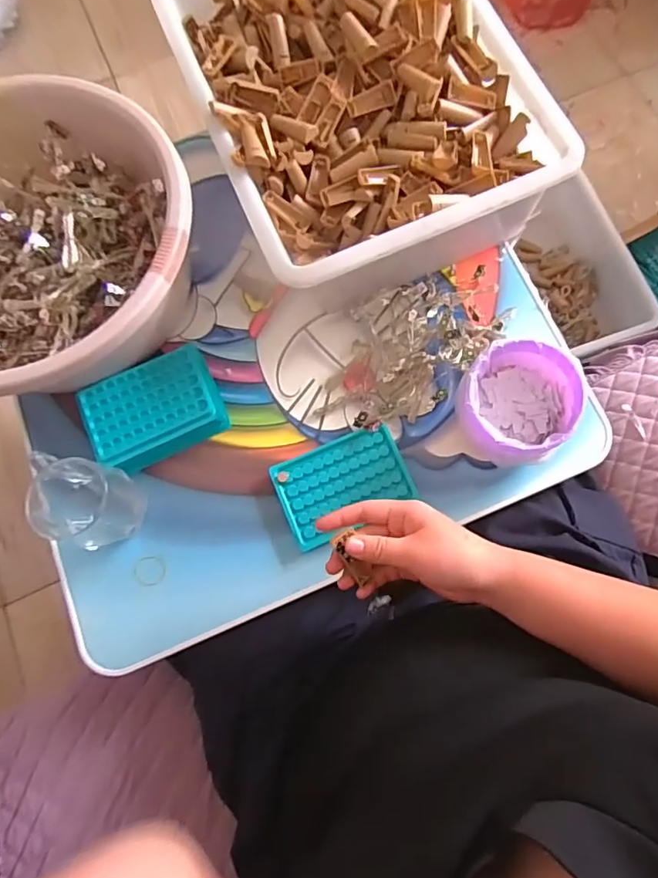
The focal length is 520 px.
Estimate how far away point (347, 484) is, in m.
0.53
